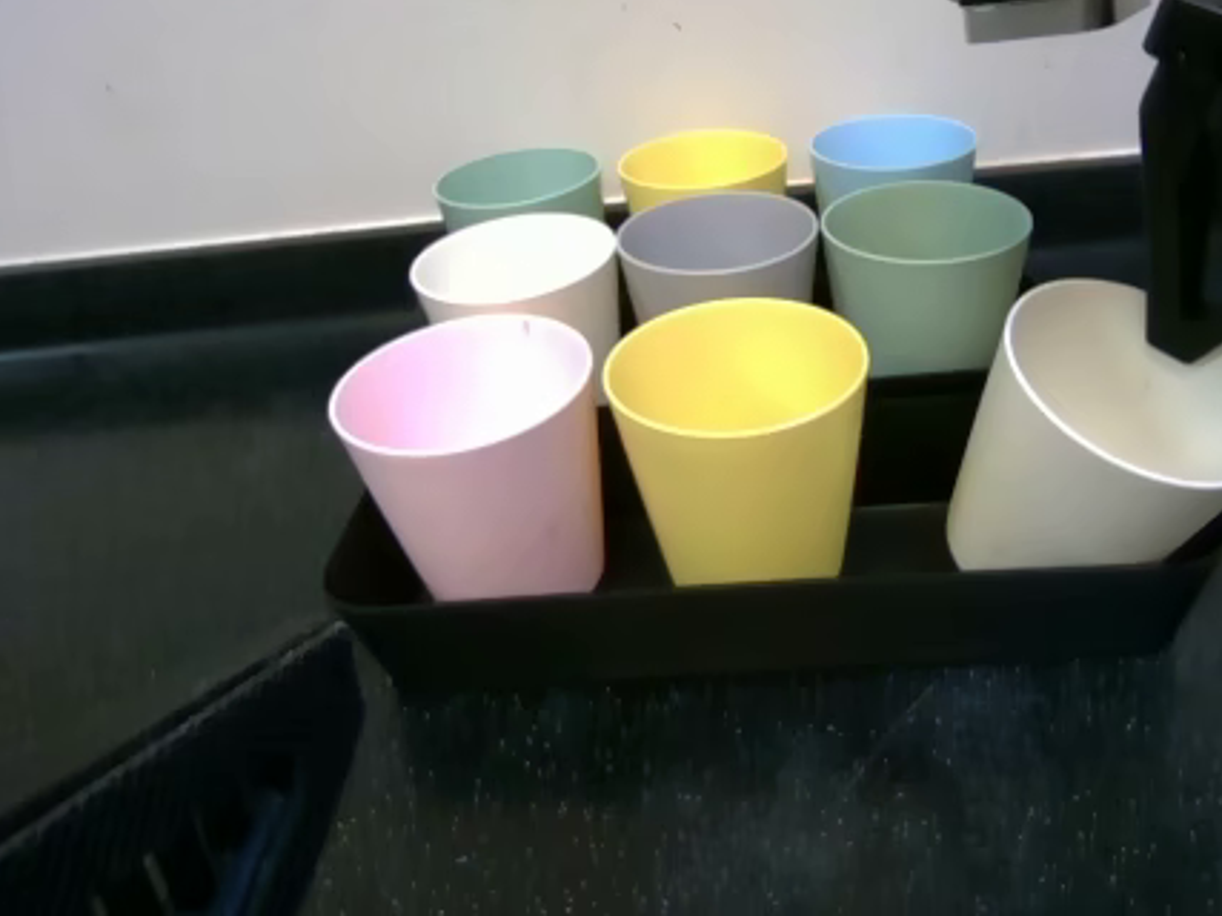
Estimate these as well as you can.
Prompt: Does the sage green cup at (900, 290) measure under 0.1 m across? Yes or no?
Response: Yes.

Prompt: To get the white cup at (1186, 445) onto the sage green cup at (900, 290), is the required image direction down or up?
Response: Up.

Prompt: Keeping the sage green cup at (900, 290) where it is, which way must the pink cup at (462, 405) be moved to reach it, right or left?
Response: Right.

